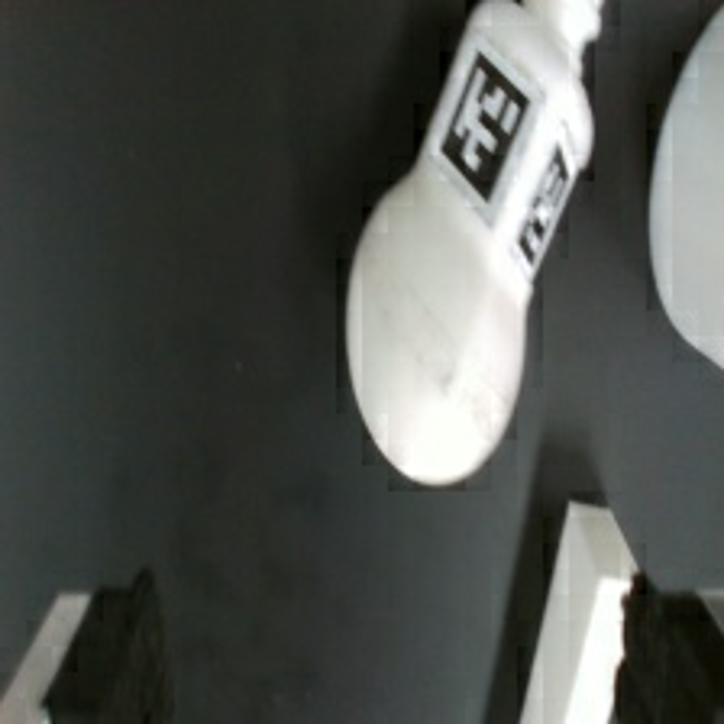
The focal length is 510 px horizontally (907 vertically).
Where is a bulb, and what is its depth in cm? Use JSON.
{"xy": [454, 292], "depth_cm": 15.0}
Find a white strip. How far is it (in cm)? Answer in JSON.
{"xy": [593, 599], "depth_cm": 21.8}
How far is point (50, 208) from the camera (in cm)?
19.1
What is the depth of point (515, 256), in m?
0.157
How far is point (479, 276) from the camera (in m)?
0.151
